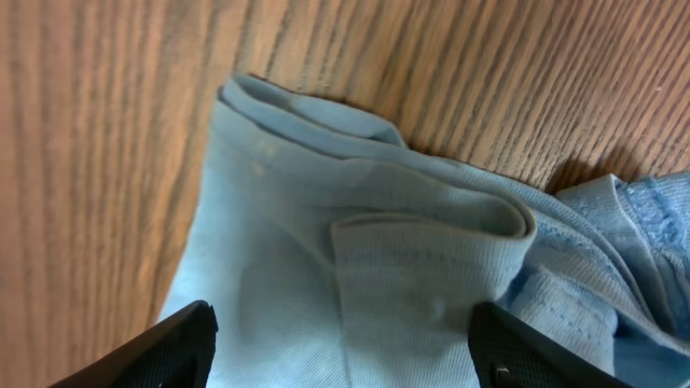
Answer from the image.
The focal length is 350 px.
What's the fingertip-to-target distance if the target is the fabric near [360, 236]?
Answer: I estimate 24 millimetres.
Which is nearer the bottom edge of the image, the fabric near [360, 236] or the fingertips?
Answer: The fingertips are closer to the bottom edge than the fabric near [360, 236].
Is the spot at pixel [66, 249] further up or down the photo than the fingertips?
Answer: The spot at pixel [66, 249] is further up in the photo.
